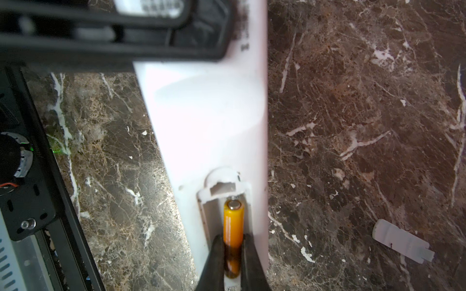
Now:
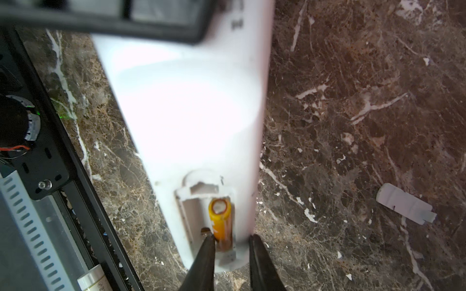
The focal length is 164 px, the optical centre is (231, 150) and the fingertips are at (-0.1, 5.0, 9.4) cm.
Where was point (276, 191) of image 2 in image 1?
[271, 228]
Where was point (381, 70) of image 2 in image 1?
[363, 110]
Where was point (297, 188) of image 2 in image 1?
[293, 225]
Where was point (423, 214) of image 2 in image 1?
[421, 252]
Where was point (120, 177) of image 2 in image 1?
[110, 215]
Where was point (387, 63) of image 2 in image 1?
[369, 104]
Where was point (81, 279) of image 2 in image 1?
out of view
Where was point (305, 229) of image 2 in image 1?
[303, 269]
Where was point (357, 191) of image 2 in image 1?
[352, 227]
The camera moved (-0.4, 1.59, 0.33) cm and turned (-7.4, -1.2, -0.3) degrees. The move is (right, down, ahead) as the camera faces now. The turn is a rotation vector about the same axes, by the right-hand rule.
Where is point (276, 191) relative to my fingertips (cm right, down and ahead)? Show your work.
Match in image 1: (271, 228)
Lens distortion: small, but non-square pixels can throw off triangulation
Estimated depth ~ 21.1 cm
Right of the camera ~ 5.8 cm
Down from the camera ~ 4.9 cm
Offset = (right, down, depth) - fingertips = (5.8, 4.9, 21.1) - (-0.1, 5.0, 9.4) = (5.9, -0.1, 11.7) cm
Would closing now pinch that exact spot? no
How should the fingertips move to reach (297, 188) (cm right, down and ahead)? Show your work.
Match in image 1: (293, 225)
Lens distortion: small, but non-square pixels can throw off triangulation
Estimated depth ~ 20.9 cm
Right of the camera ~ 8.5 cm
Down from the camera ~ 4.5 cm
Offset = (right, down, depth) - fingertips = (8.5, 4.5, 20.9) - (-0.1, 5.0, 9.4) = (8.6, -0.5, 11.5) cm
Would closing now pinch that exact spot? no
